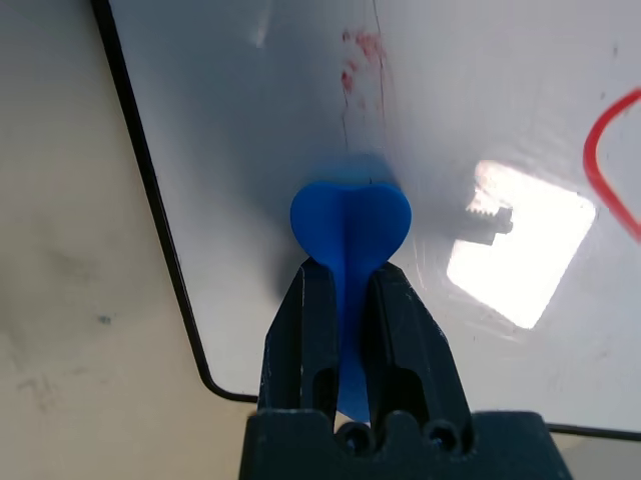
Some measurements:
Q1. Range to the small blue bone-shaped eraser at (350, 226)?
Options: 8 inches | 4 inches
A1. 4 inches

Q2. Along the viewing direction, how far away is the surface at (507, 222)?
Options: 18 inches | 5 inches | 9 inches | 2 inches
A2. 5 inches

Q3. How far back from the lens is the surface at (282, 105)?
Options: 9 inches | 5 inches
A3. 5 inches

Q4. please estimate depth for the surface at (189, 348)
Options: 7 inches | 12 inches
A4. 7 inches

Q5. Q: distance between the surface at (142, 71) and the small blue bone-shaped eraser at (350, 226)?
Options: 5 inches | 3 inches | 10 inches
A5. 3 inches

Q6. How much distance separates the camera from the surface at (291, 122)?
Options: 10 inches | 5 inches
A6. 5 inches

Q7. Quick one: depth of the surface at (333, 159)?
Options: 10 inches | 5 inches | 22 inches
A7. 5 inches

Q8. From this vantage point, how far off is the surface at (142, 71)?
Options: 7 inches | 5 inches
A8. 5 inches

